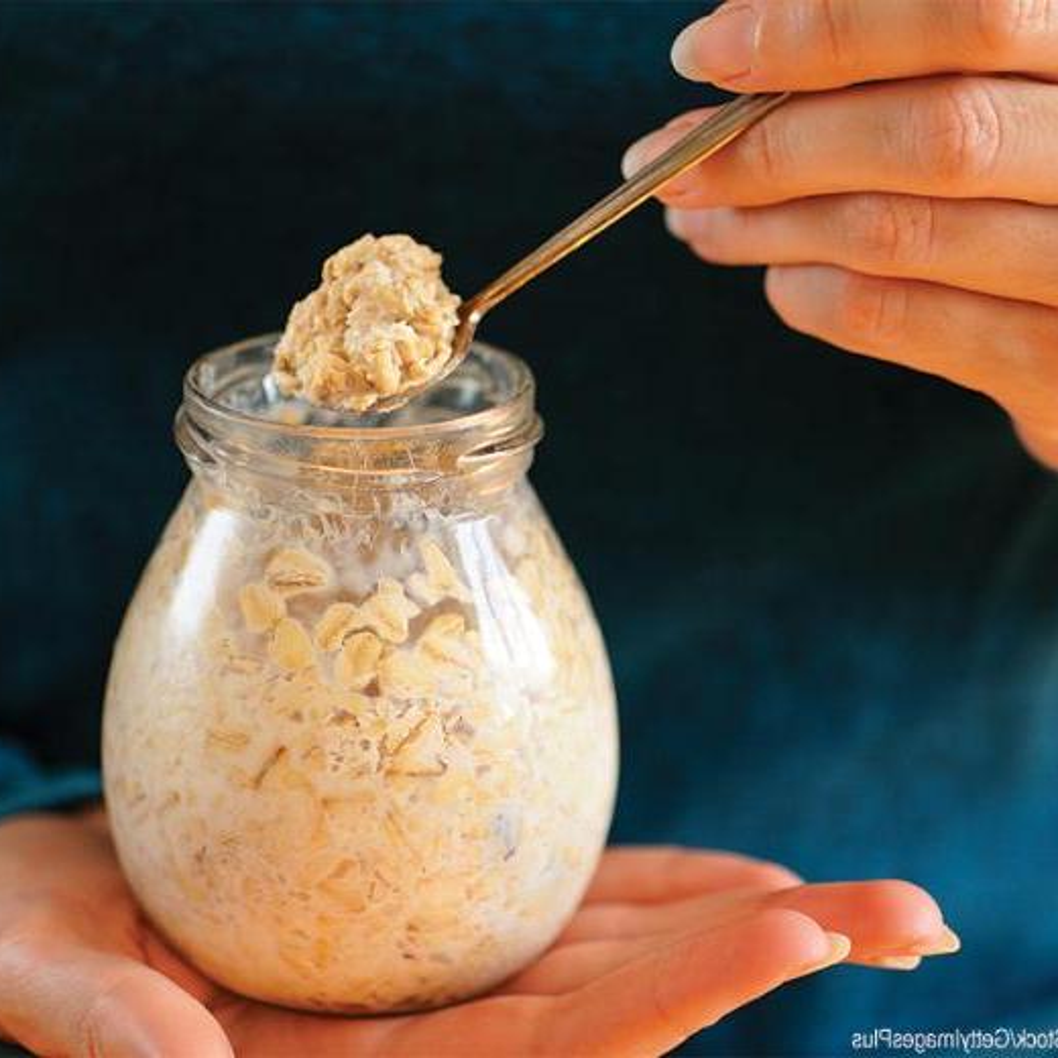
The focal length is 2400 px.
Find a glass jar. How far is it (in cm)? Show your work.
Pixel: (361, 698)
Opposite edges: (355, 418), (361, 1010)
Apparent size = √((361 − 355)² + (1010 − 418)²) = 592 px
True size ≈ 9.9 cm
Depth = focal length × true size / apparent size = 2400 × 9.9 / 592 = 40.1 cm
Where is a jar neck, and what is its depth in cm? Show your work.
Pixel: (359, 446)
Opposite edges: (175, 430), (538, 438)
Apparent size = √((538 − 175)² + (438 − 430)²) = 363 px
True size ≈ 6.1 cm
Depth = focal length × true size / apparent size = 2400 × 6.1 / 363 = 40.3 cm
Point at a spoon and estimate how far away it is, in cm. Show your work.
Pixel: (599, 222)
Opposite edges: (371, 409), (786, 92)
Apparent size = √((786 − 371)² + (409 − 92)²) = 522 px
True size ≈ 8.6 cm
Depth = focal length × true size / apparent size = 2400 × 8.6 / 522 = 39.5 cm
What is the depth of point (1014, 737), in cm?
52.9
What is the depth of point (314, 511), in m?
0.401
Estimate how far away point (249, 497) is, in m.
0.406
